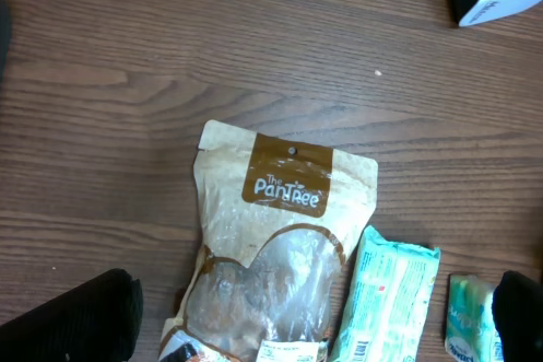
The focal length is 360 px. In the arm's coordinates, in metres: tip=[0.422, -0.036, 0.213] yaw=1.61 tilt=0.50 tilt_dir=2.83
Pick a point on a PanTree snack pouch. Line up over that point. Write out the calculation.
PanTree snack pouch: at (288, 191)
Spot straight below the gripper: (260, 211)
Gap right in the image ≈ 0.023 m
Gap up in the image ≈ 0.015 m
Image right, in the arm's axes = (cos(yaw), sin(yaw)) = (cos(1.61), sin(1.61)) = (-0.039, 0.999)
Image up, in the arm's axes = (-sin(yaw), cos(yaw)) = (-0.999, -0.039)
Move = gap right × image right + gap up × image up = 0.023 × (-0.039, 0.999) + 0.015 × (-0.999, -0.039) = (-0.016, 0.022) m
Goal = tip + move = (0.422, -0.036) + (-0.016, 0.022) = (0.406, -0.014) m
Length of the move = √((-0.016)² + 0.022²) = 0.027 m
Lined up before the move (within 0.02 m)? 0.027 ≥ 0.02, so no
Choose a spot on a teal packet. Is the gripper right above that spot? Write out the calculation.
Teal packet: at (396, 270)
Spot straight below the gripper: (260, 211)
Gap right in the image ≈ 0.116 m
Gap up in the image ≈ -0.054 m
Image right, in the arm's axes = (cos(yaw), sin(yaw)) = (cos(1.61), sin(1.61)) = (-0.039, 0.999)
Image up, in the arm's axes = (-sin(yaw), cos(yaw)) = (-0.999, -0.039)
Move = gap right × image right + gap up × image up = 0.116 × (-0.039, 0.999) + (-0.054) × (-0.999, -0.039) = (0.049, 0.118) m
Goal = tip + move = (0.422, -0.036) + (0.049, 0.118) = (0.471, 0.082) m
Length of the move = √(0.049² + 0.118²) = 0.128 m
Lined up (within 0.02 m)? 0.128 ≥ 0.02, so no
